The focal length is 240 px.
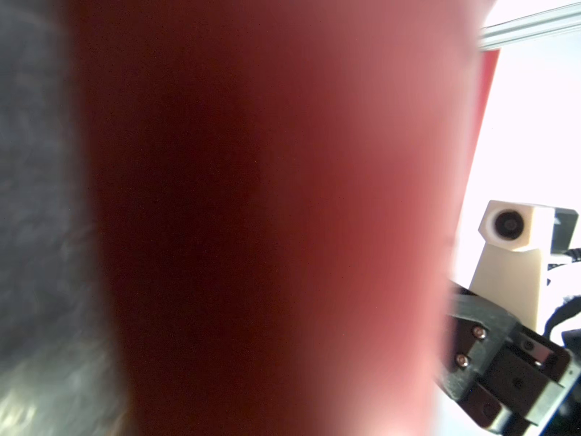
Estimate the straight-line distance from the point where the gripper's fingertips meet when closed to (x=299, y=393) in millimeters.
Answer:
29

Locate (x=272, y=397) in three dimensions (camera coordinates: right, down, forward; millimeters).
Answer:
(-5, 45, 66)

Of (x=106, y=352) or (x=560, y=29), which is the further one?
(x=560, y=29)

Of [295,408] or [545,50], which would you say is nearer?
[295,408]

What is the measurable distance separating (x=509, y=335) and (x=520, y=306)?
3.5 centimetres

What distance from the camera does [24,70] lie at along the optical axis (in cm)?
7.6

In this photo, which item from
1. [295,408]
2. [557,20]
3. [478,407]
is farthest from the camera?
[557,20]

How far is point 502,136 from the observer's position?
0.548 metres

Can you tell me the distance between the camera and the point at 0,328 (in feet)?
0.252

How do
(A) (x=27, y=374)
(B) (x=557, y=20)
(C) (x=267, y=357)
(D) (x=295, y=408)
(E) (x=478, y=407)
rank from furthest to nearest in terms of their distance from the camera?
(B) (x=557, y=20)
(E) (x=478, y=407)
(C) (x=267, y=357)
(A) (x=27, y=374)
(D) (x=295, y=408)

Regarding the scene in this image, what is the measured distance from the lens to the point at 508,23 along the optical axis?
0.519 m

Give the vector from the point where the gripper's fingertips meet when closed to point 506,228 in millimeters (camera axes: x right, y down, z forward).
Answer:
(168, -42, 98)

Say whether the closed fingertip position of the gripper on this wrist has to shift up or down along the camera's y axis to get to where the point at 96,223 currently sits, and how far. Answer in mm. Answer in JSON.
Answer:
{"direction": "up", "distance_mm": 48}

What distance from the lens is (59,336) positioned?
0.089 meters

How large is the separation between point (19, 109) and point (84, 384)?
0.098m

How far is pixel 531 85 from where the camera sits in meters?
0.520

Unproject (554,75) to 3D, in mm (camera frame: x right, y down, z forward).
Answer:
(526, -267, 502)

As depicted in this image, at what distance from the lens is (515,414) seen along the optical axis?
15.9 cm

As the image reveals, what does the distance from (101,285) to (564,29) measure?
0.819 m

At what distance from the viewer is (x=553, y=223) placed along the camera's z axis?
0.578 ft

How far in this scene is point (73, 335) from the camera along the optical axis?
0.304ft

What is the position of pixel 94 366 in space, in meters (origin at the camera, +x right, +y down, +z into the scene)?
(-0.082, 0.057, 0.100)

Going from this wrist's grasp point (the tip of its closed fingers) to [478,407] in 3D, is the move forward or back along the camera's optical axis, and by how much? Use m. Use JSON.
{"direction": "forward", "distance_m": 0.071}

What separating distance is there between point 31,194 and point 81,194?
1.4cm

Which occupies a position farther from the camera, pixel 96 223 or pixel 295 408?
pixel 96 223

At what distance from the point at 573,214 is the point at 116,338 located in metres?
0.282

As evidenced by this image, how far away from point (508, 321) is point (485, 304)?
0.018 m
